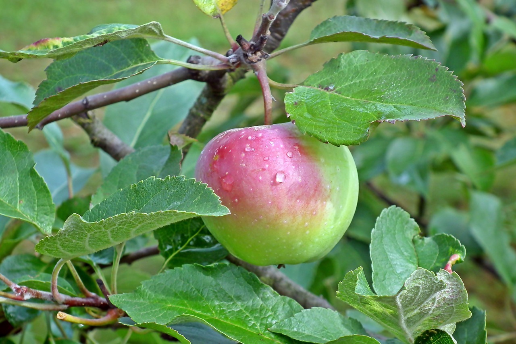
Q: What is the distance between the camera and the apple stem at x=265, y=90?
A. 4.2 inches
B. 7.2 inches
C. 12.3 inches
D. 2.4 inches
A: C.
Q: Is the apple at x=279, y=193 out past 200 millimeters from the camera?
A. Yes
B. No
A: A.
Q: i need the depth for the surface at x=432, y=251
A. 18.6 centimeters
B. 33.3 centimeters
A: B.
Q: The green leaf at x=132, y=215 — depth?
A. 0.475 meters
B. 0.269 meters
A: B.
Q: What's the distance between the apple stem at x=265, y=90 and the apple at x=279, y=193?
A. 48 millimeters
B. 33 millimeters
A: A.
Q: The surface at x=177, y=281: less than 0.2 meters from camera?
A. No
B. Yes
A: A.
